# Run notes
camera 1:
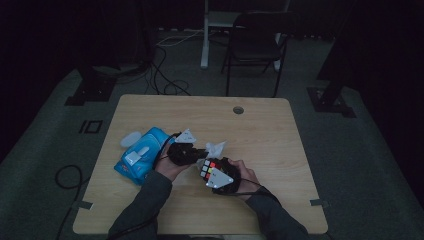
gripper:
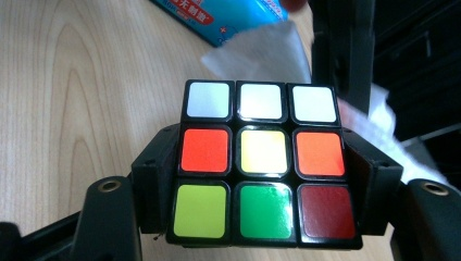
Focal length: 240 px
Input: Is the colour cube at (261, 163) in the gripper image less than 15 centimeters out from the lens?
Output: yes
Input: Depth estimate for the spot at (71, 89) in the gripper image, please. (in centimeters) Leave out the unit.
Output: 15.0
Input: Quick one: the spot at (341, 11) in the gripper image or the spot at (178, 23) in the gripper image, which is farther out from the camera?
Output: spot at (178, 23) in the gripper image
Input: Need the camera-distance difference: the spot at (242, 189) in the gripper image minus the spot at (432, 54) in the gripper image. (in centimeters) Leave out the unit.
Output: -128.9
